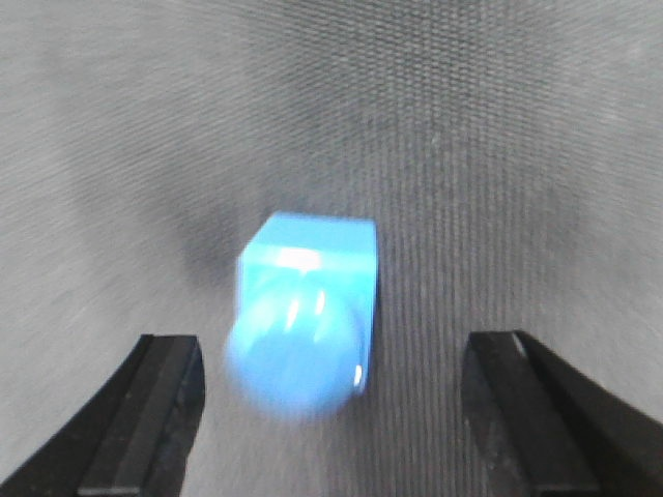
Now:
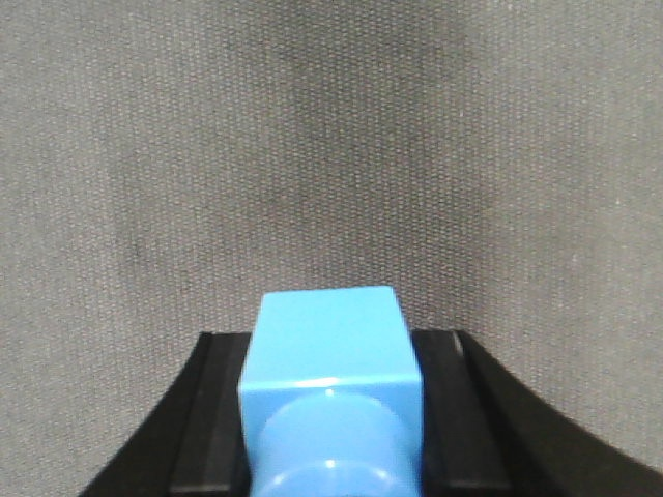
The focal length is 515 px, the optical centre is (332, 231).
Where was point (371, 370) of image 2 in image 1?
moved
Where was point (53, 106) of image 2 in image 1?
out of view
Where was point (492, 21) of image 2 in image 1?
out of view
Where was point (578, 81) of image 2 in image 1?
out of view
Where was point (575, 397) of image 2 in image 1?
[630, 239]
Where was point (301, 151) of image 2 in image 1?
out of view
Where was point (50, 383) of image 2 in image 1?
out of view
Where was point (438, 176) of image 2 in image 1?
out of view
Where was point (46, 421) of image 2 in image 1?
out of view
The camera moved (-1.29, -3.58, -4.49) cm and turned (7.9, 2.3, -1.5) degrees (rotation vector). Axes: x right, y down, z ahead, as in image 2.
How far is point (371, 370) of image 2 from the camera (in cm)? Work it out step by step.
In image 1: it moved, so can't triangulate
Depth by eye ~ 8.4 cm
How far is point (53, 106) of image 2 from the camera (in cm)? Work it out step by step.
In image 1: out of view, so can't triangulate
Depth by eye ~ 17.9 cm
